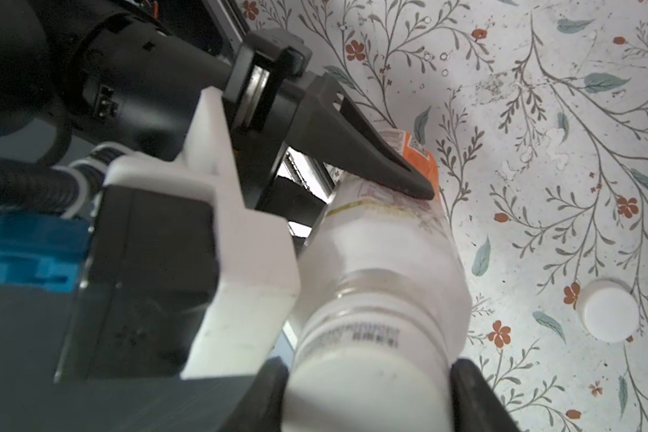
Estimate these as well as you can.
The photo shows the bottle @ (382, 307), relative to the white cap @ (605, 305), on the left.
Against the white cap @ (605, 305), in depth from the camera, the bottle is closer.
